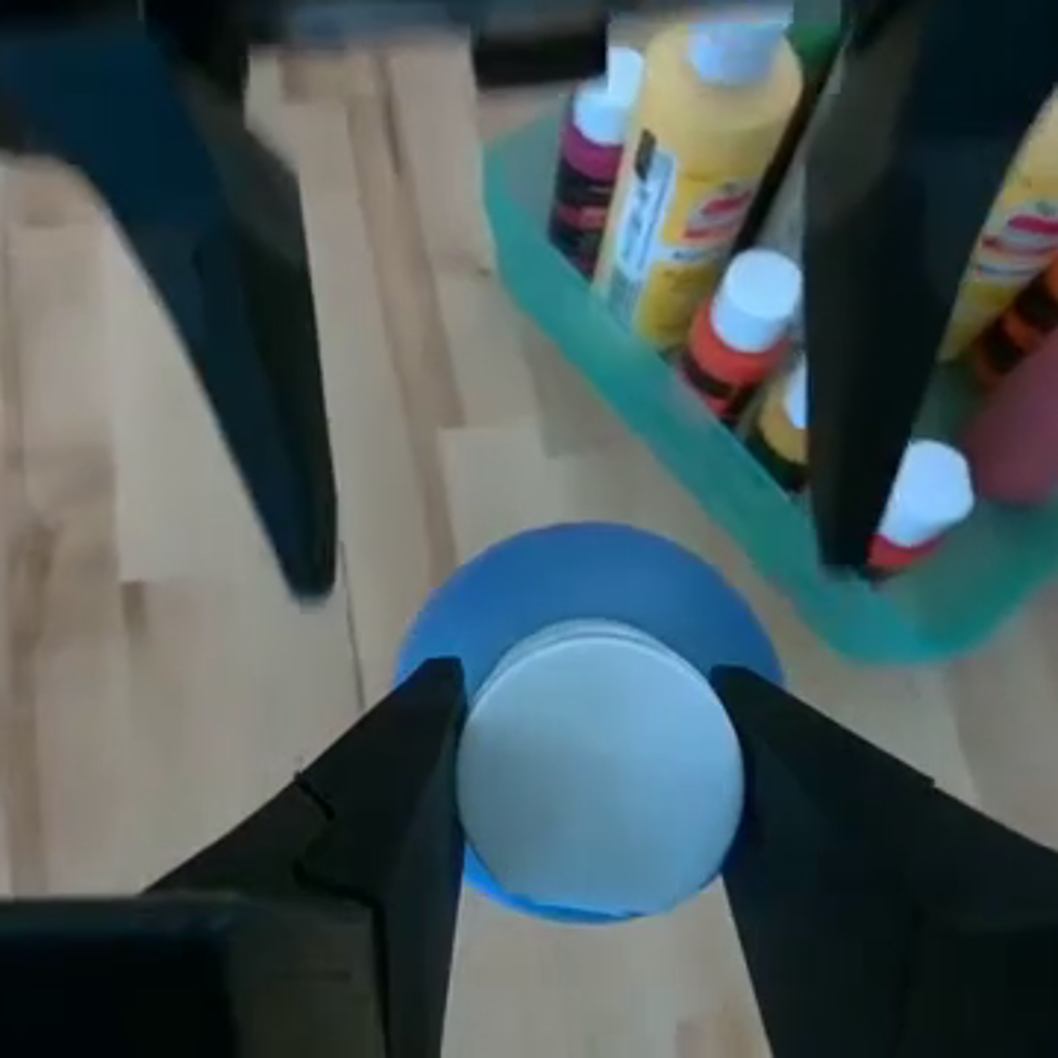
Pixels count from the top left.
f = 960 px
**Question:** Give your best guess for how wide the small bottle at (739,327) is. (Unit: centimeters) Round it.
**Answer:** ~3cm

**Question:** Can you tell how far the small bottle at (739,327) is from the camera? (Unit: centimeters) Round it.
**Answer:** ~31cm

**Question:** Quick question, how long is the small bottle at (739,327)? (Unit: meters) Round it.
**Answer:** ~0.06m

